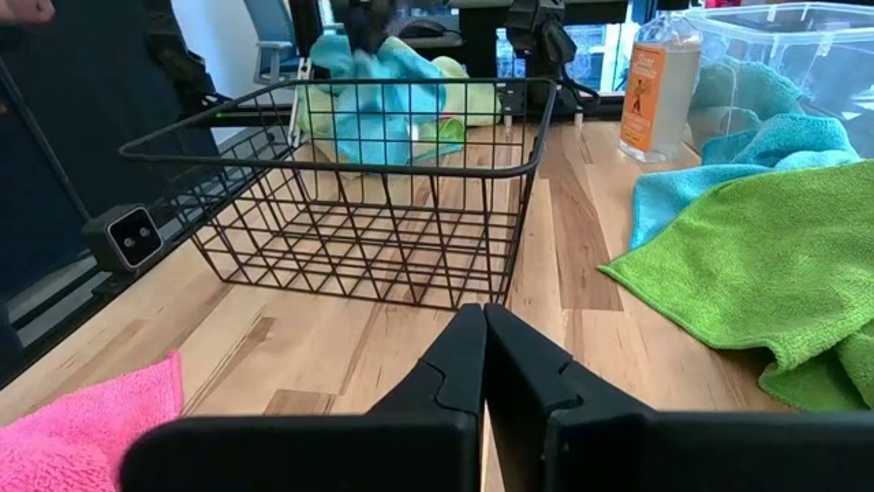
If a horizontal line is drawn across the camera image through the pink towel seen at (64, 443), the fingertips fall above it.
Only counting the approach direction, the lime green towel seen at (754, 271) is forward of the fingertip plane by 19.3 cm.
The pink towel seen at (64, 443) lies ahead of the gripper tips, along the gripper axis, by 8.2 cm.
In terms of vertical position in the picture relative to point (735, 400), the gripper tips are further up.
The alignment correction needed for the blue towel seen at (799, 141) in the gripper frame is 29.5 cm right and 0.7 cm up.
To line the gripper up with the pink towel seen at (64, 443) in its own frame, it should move 21.0 cm left and 12.1 cm down.
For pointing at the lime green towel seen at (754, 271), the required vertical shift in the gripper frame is down.
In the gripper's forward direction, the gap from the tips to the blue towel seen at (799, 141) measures 29.1 cm.
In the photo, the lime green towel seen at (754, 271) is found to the right of the gripper.
